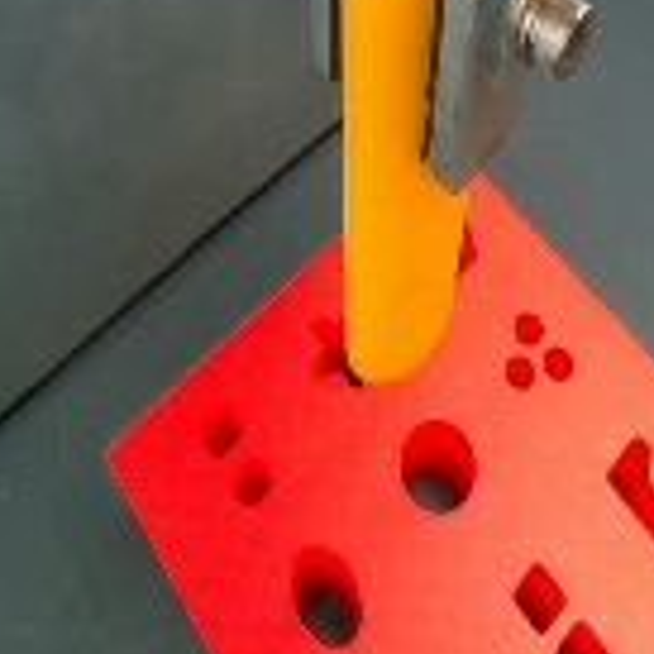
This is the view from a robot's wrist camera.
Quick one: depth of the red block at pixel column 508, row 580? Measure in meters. 0.333
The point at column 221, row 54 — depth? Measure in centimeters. 45.0
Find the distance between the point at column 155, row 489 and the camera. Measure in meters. 0.358
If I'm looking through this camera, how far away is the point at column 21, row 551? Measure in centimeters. 40.1
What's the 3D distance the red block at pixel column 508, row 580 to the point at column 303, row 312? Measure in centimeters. 14.0
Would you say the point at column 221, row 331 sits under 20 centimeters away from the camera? no
